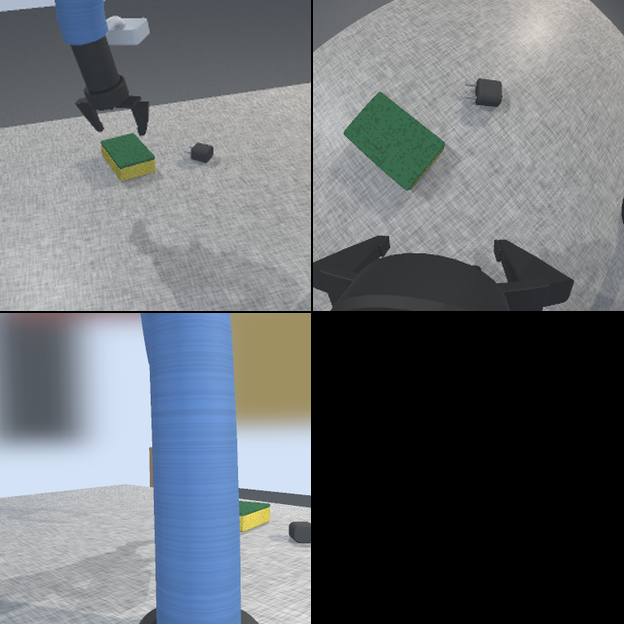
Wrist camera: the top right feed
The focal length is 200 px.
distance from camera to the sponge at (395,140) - 21 centimeters.
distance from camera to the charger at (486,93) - 25 centimeters.
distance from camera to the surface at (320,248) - 21 centimeters.
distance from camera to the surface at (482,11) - 30 centimeters.
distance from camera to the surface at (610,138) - 31 centimeters.
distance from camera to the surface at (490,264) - 24 centimeters.
